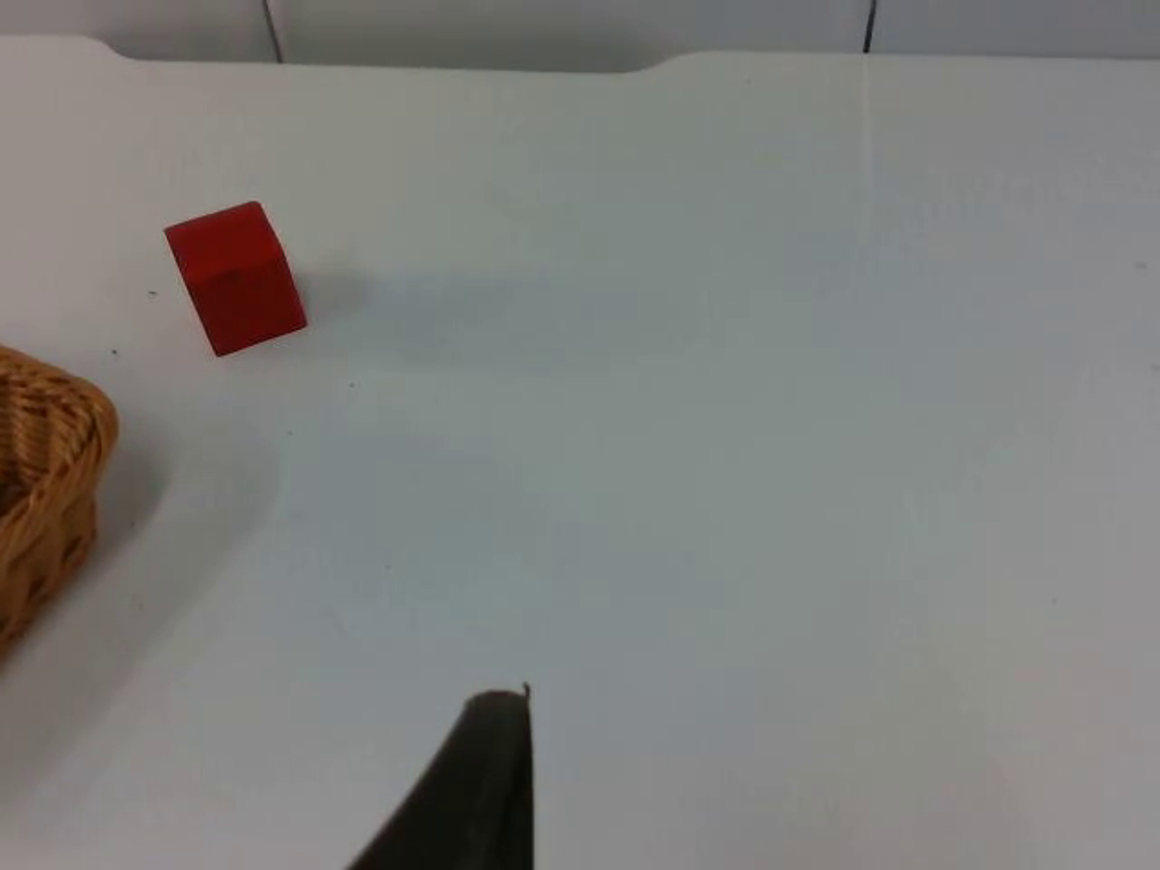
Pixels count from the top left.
Would the red cube make it through a 80 mm-wide passage?
Yes.
What's the camera depth reading for the red cube in millimetres?
About 532 mm.
